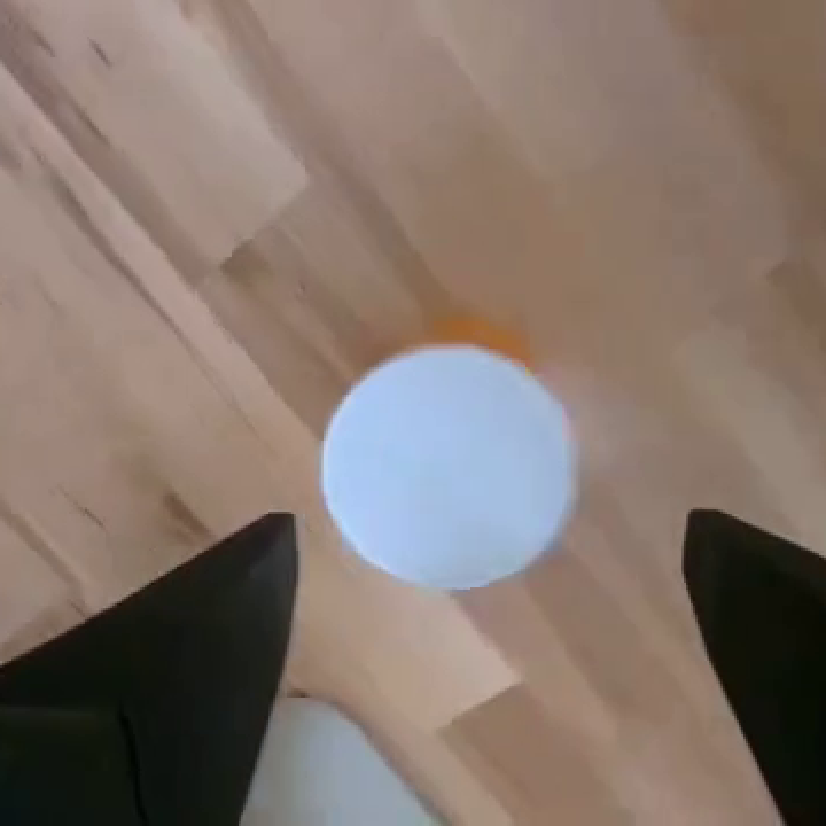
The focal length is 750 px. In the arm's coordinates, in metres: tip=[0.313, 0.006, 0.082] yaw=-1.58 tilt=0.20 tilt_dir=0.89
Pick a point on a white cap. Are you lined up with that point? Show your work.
White cap: at (448, 439)
Spot straight below the gripper: (507, 503)
Gap right in the image: about -0.010 m
Gap up in the image: about 0.011 m
Image right, in the arm's axes = (cos(yaw), sin(yaw)) = (cos(-1.58), sin(-1.58)) = (-0.009, -1.000)
Image up, in the arm's axes = (-sin(yaw), cos(yaw)) = (1.000, -0.009)
Move = gap right * image right + gap up * image up = -0.010 * (-0.009, -1.000) + 0.011 * (1.000, -0.009) = (0.011, 0.010) m
Target = tip + move = (0.313, 0.006) + (0.011, 0.010) = (0.324, 0.016) m
Distance to move = sqrt(0.011^2 + 0.010^2) = 0.015 m
Lined up (within 0.02 m)? 0.015 < 0.02, so yes
